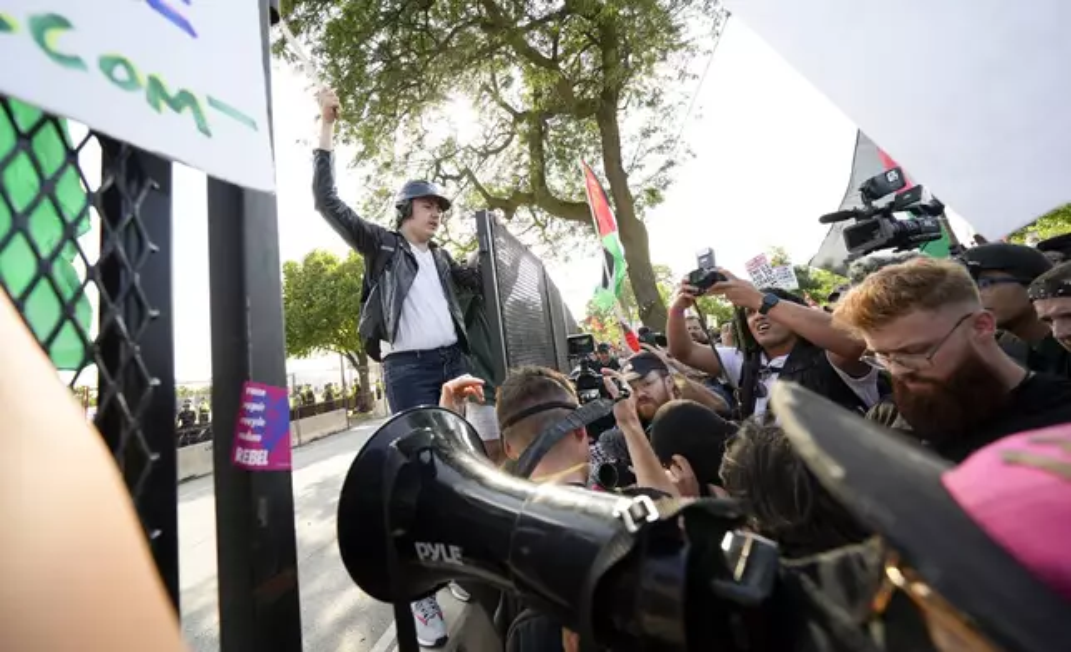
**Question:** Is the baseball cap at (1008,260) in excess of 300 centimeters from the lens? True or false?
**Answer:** false

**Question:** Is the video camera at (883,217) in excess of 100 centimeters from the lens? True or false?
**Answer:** true

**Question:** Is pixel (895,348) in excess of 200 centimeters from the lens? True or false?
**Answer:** false

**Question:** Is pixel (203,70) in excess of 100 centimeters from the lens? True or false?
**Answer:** false

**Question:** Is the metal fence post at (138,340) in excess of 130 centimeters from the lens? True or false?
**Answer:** false

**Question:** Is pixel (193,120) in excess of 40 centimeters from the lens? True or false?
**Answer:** true

